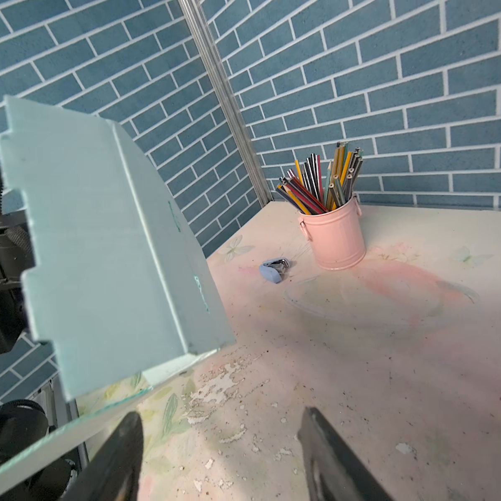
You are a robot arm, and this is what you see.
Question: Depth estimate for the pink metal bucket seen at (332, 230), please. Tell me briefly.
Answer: Depth: 18.9 inches.

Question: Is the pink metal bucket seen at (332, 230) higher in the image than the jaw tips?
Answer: Yes.

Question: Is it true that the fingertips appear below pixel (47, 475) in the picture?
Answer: No.

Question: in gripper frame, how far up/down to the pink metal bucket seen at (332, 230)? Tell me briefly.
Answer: The gripper should go 3.3 inches down.

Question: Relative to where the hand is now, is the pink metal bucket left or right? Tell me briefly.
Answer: Right, as far as I can tell.

